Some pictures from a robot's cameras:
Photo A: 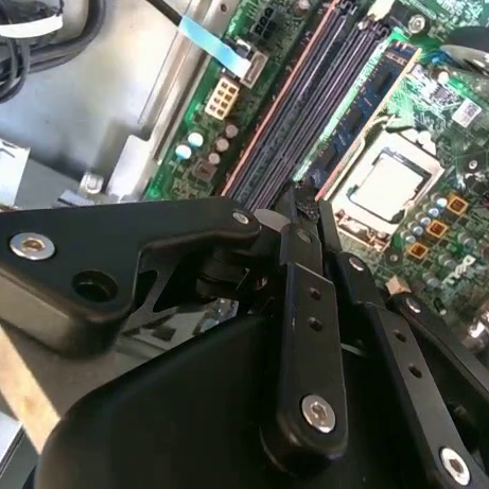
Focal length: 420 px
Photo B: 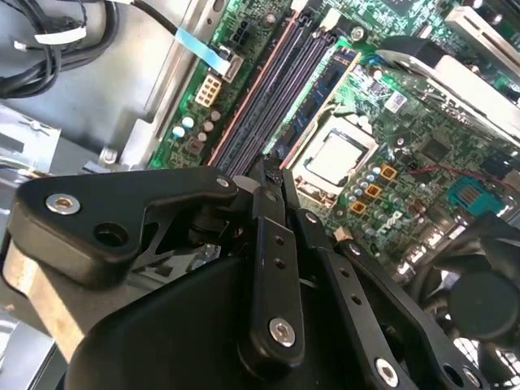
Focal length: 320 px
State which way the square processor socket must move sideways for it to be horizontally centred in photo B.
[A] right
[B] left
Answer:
[B] left
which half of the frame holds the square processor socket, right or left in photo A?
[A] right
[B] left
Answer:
[A] right
